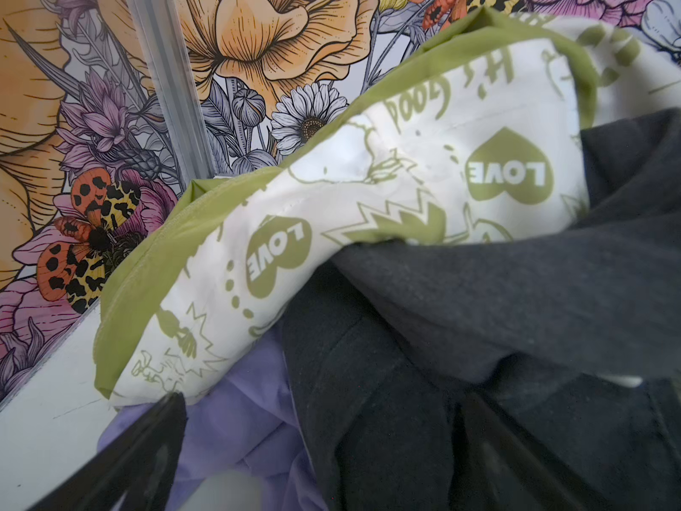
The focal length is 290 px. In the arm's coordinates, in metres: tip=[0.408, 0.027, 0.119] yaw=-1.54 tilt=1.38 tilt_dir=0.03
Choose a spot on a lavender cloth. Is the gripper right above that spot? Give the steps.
Lavender cloth: pixel (244, 435)
Where the gripper would land: (324, 437)
Error right in the picture ~ -0.042 m
Error up in the picture ~ 0.020 m
Picture right, in the arm's axes = (cos(yaw), sin(yaw)) = (cos(-1.54), sin(-1.54)) = (0.031, -1.000)
Picture up, in the arm's axes = (-sin(yaw), cos(yaw)) = (1.000, 0.031)
Move = error right * picture right + error up * picture up = -0.042 * (0.031, -1.000) + 0.020 * (1.000, 0.031) = (0.019, 0.043) m
New position = tip + move = (0.408, 0.027) + (0.019, 0.043) = (0.427, 0.070) m
Distance to move = sqrt(0.019**2 + 0.043**2) = 0.047 m
Lined up (within 0.02 m)? 0.047 >= 0.02, so no
